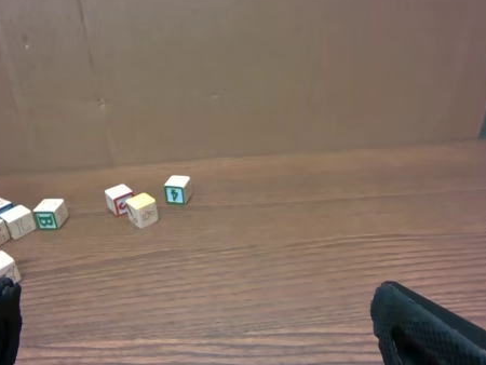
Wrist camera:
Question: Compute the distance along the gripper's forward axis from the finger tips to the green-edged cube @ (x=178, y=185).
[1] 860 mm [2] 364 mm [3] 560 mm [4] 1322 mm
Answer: 2

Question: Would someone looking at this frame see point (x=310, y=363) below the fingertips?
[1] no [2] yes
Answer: 2

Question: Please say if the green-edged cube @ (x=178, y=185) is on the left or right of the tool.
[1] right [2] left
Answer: 2

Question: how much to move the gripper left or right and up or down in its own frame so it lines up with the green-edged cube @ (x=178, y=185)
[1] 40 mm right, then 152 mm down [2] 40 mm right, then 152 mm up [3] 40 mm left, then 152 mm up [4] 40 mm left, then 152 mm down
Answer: 4

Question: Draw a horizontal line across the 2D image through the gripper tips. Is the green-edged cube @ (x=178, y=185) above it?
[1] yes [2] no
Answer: 1

